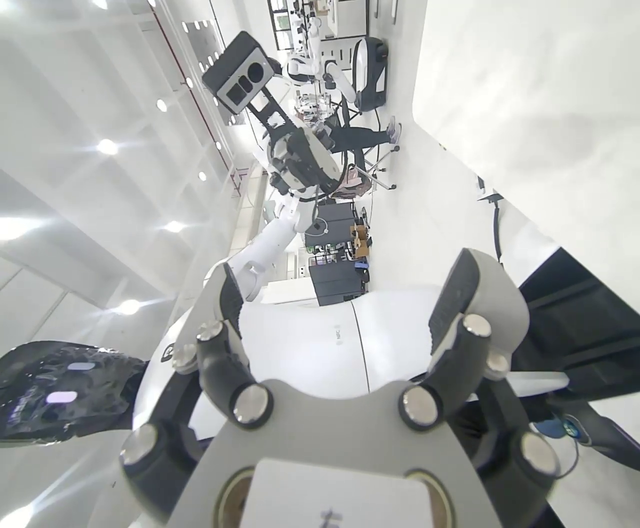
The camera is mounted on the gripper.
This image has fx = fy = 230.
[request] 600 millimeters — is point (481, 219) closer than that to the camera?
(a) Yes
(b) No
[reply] (b)
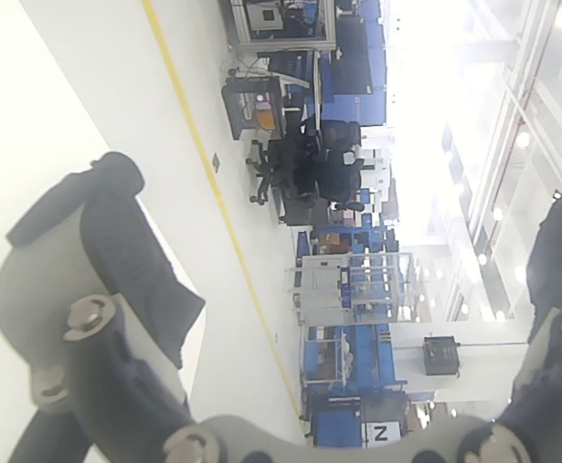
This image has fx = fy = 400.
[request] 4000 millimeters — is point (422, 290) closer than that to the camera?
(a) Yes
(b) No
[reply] (b)
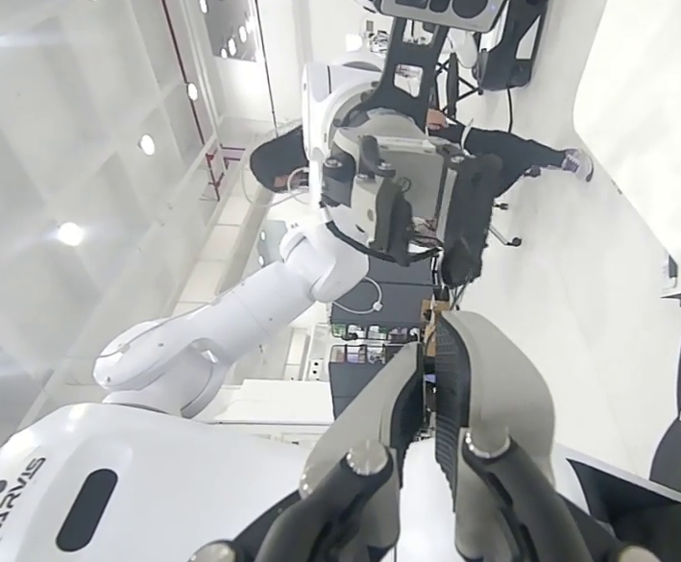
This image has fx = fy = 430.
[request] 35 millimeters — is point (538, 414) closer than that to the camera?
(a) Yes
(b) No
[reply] (b)
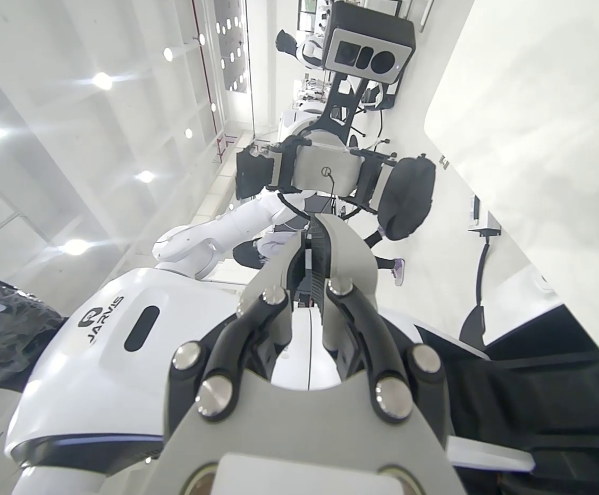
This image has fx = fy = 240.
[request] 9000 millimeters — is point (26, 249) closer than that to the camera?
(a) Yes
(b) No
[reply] (a)
